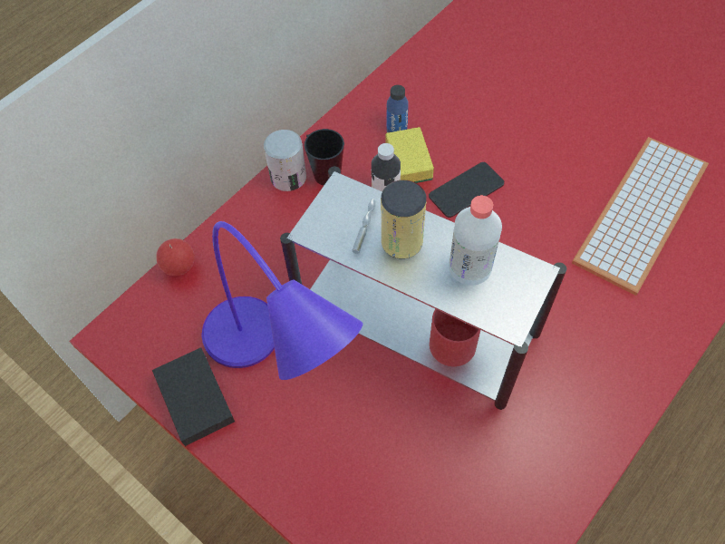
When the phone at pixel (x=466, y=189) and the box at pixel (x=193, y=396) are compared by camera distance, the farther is the phone.
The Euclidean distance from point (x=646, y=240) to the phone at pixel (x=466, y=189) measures thirty-six centimetres.
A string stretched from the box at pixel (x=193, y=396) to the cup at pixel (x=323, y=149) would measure fifty-six centimetres.
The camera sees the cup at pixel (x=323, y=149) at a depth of one hundred fifty-three centimetres.
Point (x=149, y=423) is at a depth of two hundred nineteen centimetres.
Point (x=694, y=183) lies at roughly one hundred fifty centimetres from the camera.
